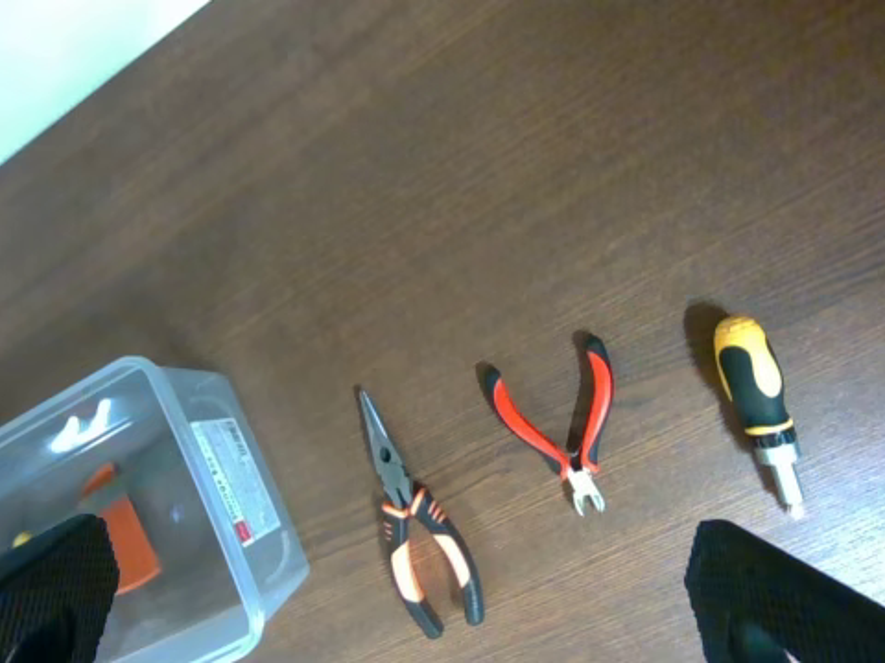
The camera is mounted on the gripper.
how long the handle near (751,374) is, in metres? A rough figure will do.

0.07m

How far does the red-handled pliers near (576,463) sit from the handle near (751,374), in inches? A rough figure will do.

4in

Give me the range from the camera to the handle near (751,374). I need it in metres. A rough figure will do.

0.33m

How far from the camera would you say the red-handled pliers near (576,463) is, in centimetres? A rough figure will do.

37cm

